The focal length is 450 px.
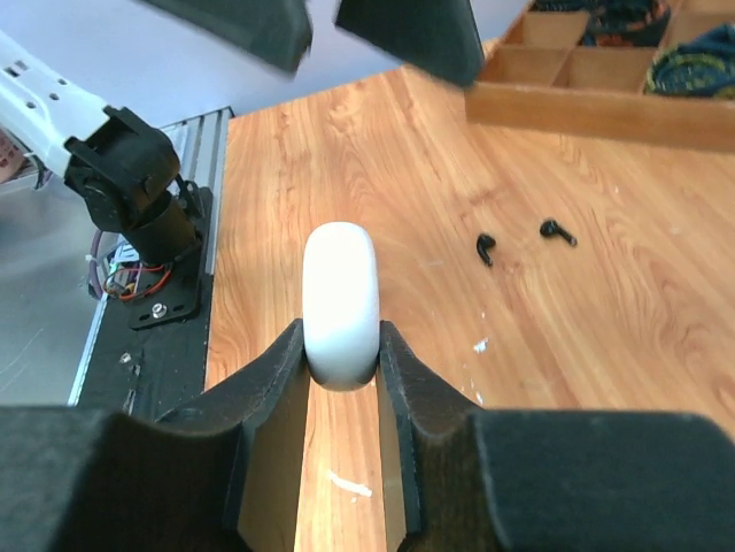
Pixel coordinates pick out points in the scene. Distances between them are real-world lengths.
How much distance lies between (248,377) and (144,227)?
1.231 ft

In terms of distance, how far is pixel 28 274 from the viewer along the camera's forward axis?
20.71 inches

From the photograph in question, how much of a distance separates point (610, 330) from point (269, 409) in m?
0.31

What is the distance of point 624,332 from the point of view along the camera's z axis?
31.7 centimetres

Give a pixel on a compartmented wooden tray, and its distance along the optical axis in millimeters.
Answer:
(597, 104), 430 millimeters

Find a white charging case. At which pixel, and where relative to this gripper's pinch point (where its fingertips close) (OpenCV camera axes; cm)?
[340,288], offset (0.0, -1.6, -3.6)

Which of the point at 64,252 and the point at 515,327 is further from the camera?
the point at 64,252

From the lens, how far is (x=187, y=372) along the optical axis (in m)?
0.38

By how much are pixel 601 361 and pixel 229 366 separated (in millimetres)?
289

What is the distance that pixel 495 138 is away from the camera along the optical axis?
19.49 inches

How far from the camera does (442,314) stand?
0.36 m

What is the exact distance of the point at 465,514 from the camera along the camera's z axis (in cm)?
4.1

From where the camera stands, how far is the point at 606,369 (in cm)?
30.4

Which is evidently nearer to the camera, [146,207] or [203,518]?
[203,518]

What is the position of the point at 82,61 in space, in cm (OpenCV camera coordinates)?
(-39.2, -29.4, 61.4)

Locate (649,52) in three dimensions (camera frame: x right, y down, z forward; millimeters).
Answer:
(292, -226, 453)

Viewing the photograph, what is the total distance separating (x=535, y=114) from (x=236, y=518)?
0.50 metres

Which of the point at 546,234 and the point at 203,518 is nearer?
the point at 203,518

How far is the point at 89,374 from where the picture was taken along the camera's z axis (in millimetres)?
402
